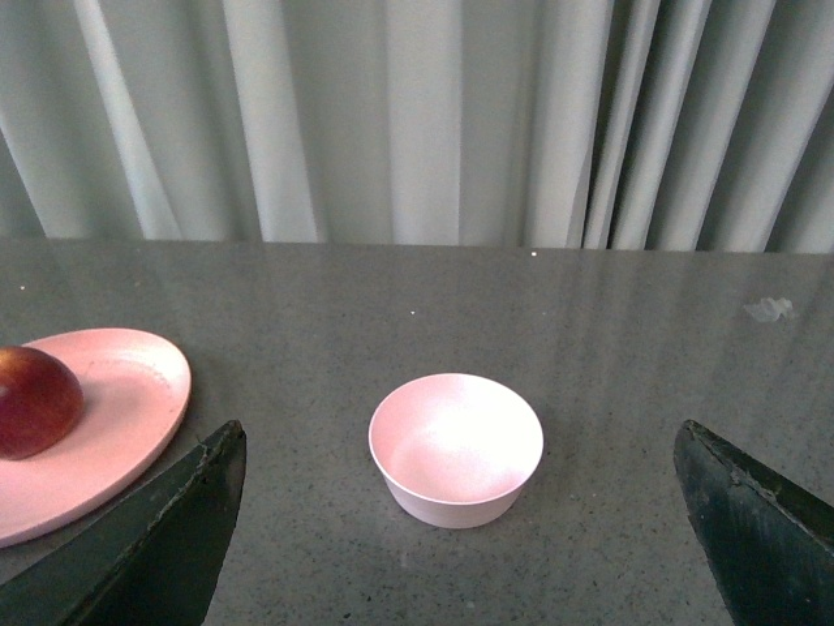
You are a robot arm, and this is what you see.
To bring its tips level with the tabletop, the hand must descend 23.7 centimeters.
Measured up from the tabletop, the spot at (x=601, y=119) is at 17.6 centimeters.
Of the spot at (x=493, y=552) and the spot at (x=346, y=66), the spot at (x=346, y=66) is higher.
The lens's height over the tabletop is 31.1 centimeters.
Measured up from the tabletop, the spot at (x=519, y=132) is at 15.5 centimeters.
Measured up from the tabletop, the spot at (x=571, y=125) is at 17.2 centimeters.
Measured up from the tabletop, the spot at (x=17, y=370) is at 7.0 centimeters.
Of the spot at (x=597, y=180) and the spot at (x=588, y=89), the spot at (x=597, y=180) is lower.
